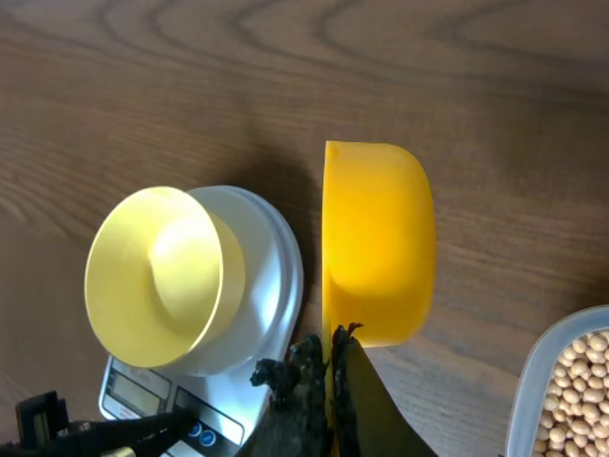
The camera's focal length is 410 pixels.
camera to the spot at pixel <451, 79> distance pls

29.6 centimetres

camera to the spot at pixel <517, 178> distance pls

26.7 centimetres

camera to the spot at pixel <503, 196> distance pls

26.9 centimetres

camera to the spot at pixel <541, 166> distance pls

26.3 centimetres

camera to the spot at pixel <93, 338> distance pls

39.8 centimetres

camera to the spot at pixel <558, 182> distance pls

25.7 centimetres

